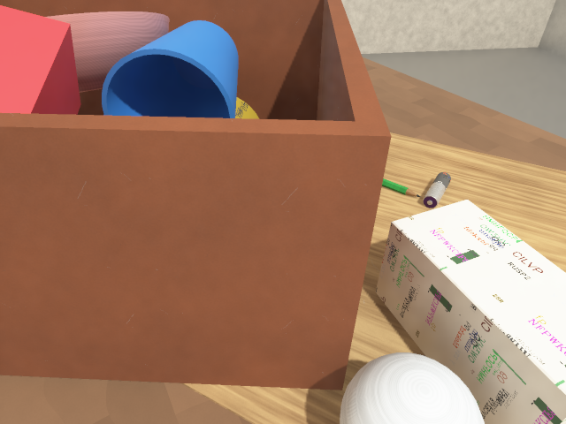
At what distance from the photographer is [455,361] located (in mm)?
231

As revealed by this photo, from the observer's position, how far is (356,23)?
3492 millimetres

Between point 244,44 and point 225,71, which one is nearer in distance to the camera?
point 225,71

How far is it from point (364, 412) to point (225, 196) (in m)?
0.11

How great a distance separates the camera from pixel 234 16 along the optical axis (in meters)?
0.38

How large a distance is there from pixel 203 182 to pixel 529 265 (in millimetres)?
191

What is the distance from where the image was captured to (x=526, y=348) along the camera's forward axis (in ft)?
0.60

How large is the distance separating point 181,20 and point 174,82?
0.09m

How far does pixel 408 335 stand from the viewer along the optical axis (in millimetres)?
271

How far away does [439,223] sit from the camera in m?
0.26

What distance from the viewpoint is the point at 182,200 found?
0.513ft

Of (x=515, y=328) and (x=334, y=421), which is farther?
(x=334, y=421)

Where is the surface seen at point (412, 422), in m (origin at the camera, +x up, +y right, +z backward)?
(-0.087, 0.053, -0.164)

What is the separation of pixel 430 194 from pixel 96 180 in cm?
30.8

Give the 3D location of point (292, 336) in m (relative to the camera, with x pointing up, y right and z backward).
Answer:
(-0.066, 0.005, -0.209)

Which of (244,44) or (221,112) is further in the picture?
(244,44)

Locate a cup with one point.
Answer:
(177, 77)

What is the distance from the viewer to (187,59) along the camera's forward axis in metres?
0.23
